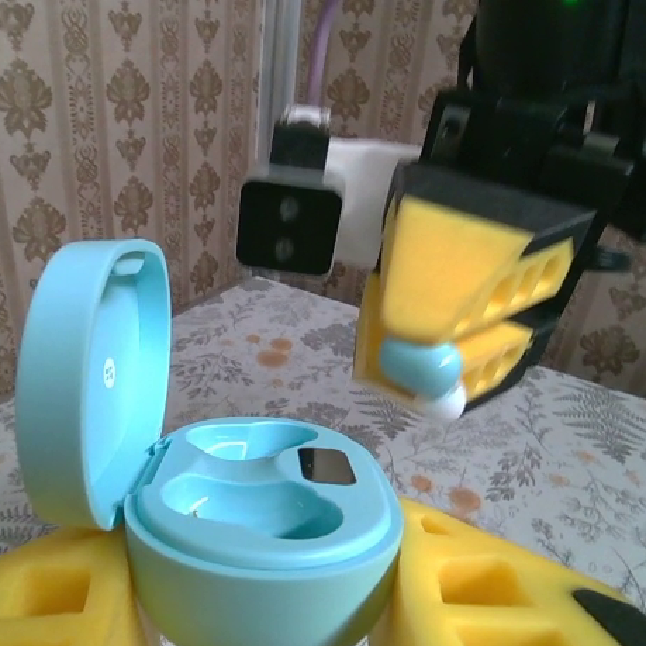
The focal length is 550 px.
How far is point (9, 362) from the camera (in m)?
0.624
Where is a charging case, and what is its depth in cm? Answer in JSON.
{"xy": [276, 589], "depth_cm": 6.0}
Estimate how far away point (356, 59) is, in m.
0.772
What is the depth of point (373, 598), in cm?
6.6
